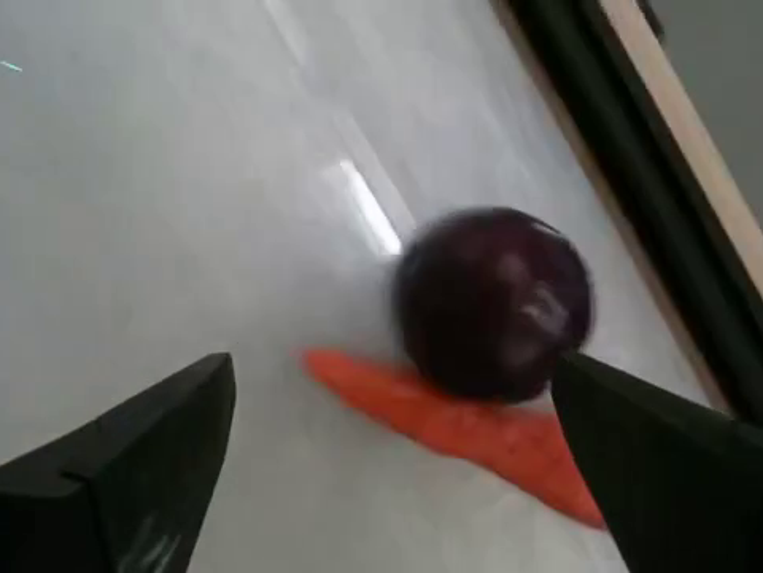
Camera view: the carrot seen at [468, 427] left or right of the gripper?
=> right
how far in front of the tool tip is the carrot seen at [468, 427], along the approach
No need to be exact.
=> Roughly 0.08 metres ahead of the tips.
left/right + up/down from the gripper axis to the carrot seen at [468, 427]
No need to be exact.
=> It's 0.04 metres right and 0.06 metres down.
